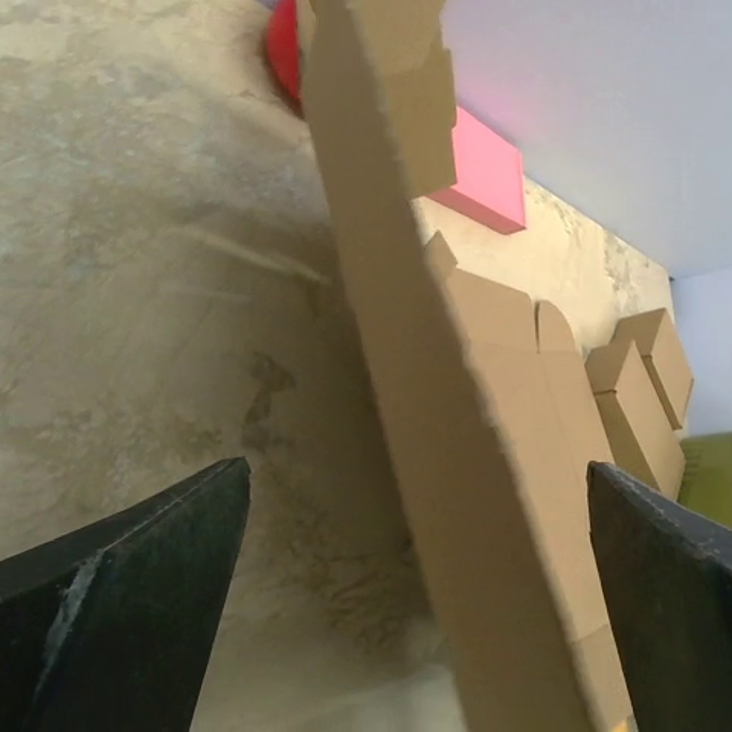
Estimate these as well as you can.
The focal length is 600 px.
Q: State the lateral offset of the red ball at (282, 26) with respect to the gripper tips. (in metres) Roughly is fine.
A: Left by 0.09 m.
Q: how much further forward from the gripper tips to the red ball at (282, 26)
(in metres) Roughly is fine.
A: ~0.31 m.
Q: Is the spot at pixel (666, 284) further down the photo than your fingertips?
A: No.
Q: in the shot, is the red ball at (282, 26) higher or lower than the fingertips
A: Higher.
